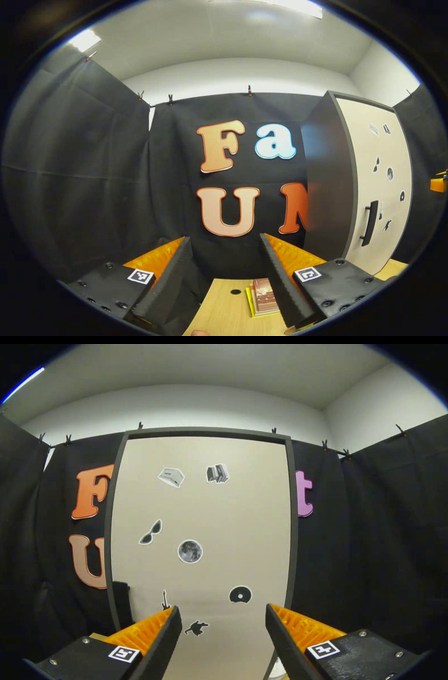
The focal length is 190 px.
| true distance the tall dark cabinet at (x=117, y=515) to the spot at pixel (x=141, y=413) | 1524 millimeters |
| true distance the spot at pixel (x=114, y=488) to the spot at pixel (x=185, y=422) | 1330 millimeters |
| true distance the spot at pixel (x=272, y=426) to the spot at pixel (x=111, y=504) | 1713 millimeters |
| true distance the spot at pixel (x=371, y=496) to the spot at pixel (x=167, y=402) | 1862 millimeters |
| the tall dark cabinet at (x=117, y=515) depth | 326 millimeters |
